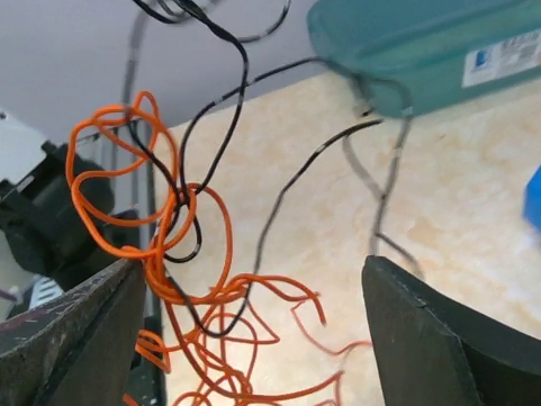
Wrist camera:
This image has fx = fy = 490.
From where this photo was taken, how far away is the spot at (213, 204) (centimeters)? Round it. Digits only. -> 53
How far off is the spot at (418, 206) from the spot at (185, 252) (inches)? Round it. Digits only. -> 9
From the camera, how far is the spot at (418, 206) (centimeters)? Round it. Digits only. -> 45
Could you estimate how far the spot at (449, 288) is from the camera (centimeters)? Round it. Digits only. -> 38
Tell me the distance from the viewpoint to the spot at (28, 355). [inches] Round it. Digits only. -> 3
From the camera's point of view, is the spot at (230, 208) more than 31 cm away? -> yes
